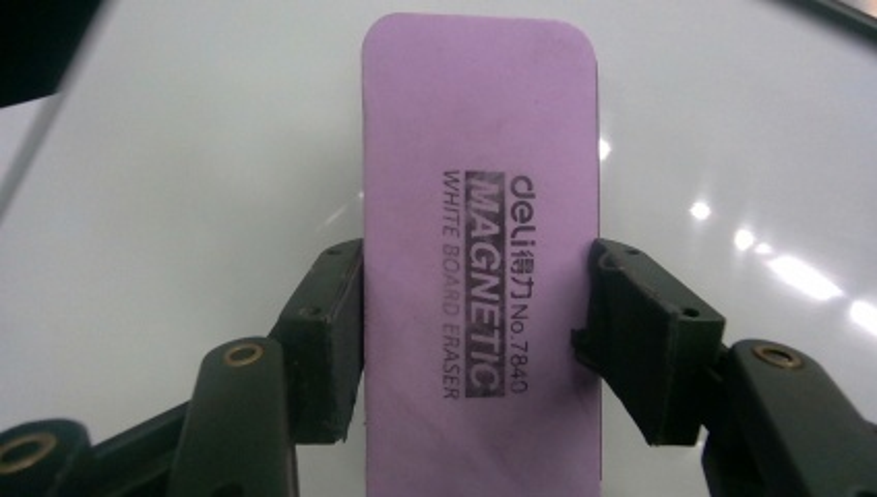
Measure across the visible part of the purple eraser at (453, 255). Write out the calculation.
Physical size ≈ 4.3 cm
Endpoints: (364, 256), (586, 255)
Size in the image = sqrt((586 - 364)^2 + (256 - 255)^2) = 222 px
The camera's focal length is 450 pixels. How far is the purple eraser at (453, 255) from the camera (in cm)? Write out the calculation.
Distance from the camera = focal length * physical size / size in the image = 450 * 4.3 / 222 = 8.7 cm
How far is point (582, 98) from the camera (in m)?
0.09
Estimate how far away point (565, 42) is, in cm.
8.8
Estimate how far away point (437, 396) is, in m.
0.09
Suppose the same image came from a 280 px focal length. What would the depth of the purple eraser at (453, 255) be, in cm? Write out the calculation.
Distance from the camera = focal length * physical size / size in the image = 280 * 4.3 / 222 = 5.4 cm
